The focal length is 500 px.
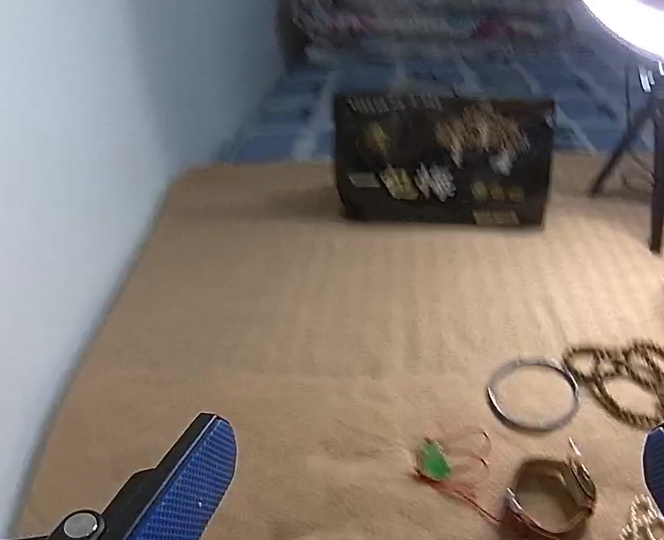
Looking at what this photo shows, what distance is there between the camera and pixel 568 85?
0.932 meters

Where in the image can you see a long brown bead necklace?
(641, 376)

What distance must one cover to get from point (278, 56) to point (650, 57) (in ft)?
2.985

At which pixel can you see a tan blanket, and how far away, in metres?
(302,336), 0.426 metres

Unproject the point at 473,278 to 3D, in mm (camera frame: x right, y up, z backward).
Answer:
(133, -8, -457)

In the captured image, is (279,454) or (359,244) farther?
(359,244)

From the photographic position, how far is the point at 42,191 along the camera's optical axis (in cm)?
40.6

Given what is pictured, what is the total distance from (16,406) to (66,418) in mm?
49

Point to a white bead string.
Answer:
(653, 538)

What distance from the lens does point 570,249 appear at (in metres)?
0.472

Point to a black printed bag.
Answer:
[442,159]

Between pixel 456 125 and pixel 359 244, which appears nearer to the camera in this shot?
pixel 456 125

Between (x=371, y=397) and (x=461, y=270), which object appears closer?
(x=371, y=397)

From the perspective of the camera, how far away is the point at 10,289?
364 mm

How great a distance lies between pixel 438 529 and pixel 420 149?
1.210ft

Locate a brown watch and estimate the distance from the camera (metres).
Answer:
(550, 501), 0.272 metres

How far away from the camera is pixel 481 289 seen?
0.443 meters

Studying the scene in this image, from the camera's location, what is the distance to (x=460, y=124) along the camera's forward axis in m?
0.477

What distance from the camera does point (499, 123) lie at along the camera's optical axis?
46.6 centimetres

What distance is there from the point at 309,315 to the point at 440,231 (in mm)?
177

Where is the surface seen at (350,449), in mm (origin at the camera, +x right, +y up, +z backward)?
(9, -125, -332)

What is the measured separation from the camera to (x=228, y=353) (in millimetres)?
420

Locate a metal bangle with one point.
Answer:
[530, 396]
